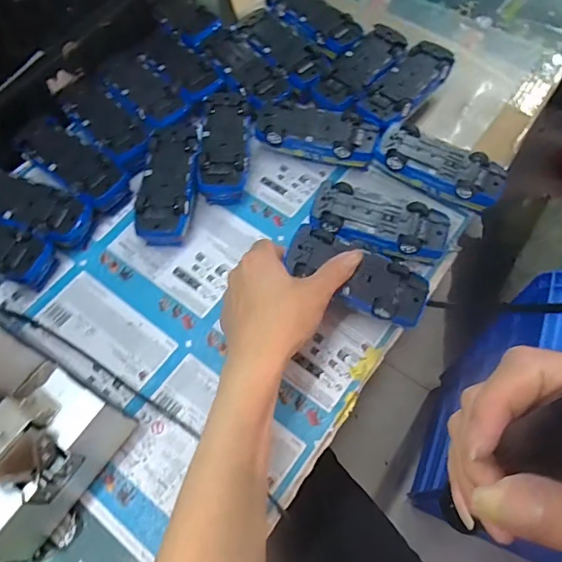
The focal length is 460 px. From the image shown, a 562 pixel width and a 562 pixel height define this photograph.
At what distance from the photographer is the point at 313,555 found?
0.518 m

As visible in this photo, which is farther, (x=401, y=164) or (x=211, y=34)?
(x=211, y=34)

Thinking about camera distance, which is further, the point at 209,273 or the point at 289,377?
the point at 209,273

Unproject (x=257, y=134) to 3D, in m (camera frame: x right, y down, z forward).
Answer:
(-0.025, -0.156, 0.486)

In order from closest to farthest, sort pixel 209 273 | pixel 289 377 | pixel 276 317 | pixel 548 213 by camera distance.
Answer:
1. pixel 276 317
2. pixel 289 377
3. pixel 209 273
4. pixel 548 213

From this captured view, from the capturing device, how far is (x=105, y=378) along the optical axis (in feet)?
1.351

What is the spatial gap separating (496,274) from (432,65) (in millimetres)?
736

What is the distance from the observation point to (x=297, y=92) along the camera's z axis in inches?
20.93

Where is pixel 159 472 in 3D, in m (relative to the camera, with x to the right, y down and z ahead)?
(-0.100, 0.156, 0.375)

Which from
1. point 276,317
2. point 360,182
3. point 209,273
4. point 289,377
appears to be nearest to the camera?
point 276,317

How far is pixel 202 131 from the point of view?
0.484m

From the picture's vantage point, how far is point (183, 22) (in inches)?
22.34

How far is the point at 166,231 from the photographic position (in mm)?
436

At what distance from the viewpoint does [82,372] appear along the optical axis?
1.360 feet

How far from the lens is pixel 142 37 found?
1.835ft

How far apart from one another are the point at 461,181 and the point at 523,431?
334 millimetres

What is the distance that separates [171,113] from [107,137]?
0.072m

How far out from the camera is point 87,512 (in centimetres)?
36.4

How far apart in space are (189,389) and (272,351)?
120 mm

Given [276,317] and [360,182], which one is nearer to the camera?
[276,317]

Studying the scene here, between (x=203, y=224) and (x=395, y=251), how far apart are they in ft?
0.647

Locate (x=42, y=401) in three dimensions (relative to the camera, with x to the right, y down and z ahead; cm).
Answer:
(-16.8, 8.5, 32.2)

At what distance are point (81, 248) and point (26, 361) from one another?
18.3 centimetres
